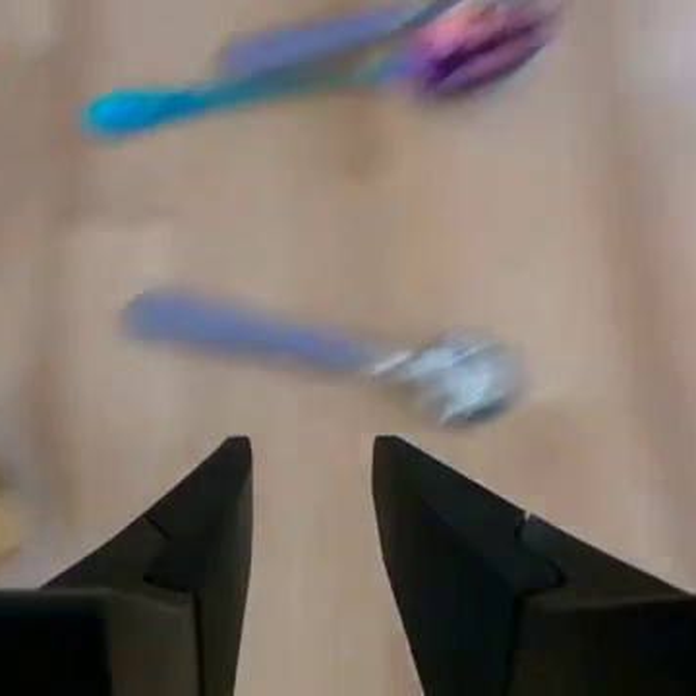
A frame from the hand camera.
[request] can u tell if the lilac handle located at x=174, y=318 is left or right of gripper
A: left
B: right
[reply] A: left
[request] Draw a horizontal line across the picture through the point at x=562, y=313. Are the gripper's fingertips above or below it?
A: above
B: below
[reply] B: below
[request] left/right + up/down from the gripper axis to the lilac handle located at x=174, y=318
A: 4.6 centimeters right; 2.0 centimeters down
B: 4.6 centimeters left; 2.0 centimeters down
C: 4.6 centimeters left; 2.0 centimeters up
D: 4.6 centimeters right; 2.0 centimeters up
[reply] B: 4.6 centimeters left; 2.0 centimeters down
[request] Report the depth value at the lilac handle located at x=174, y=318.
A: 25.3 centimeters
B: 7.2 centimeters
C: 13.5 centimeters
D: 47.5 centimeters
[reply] A: 25.3 centimeters
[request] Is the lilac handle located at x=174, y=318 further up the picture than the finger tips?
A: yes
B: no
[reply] A: yes
